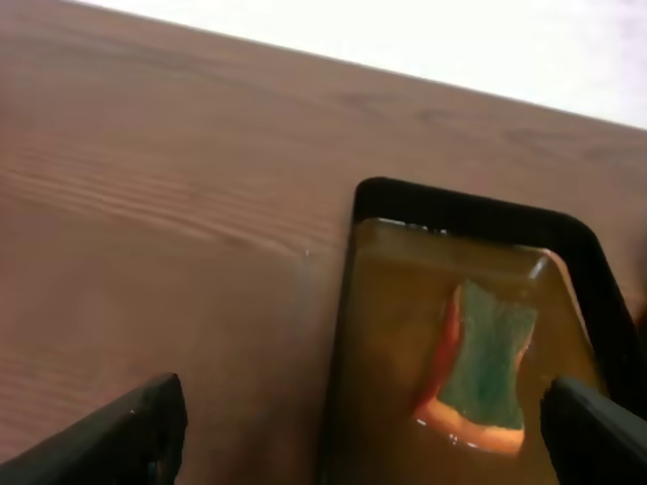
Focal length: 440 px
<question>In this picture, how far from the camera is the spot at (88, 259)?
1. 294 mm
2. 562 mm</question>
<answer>1. 294 mm</answer>
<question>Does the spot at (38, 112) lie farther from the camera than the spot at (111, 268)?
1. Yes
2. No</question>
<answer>1. Yes</answer>
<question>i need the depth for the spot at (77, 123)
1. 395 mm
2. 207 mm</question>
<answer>1. 395 mm</answer>
